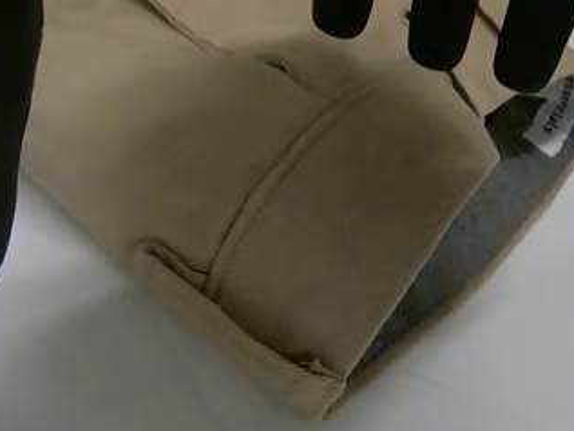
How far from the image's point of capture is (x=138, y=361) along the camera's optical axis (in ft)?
0.578

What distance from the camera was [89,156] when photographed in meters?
0.183

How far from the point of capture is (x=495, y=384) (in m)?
0.231

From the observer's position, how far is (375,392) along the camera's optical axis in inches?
8.06

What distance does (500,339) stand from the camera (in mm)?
245

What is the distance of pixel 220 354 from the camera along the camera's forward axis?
18.7 centimetres

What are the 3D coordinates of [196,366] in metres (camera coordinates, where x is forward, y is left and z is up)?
(0.182, 0.023, -0.039)

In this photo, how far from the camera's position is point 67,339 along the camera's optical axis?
171mm

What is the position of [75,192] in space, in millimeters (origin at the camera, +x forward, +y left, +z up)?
(185, 53, 5)

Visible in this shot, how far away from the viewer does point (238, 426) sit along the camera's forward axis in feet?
0.584

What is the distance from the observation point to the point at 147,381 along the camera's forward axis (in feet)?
0.571

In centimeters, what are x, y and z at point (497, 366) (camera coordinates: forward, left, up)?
(23.6, -7.2, -5.1)
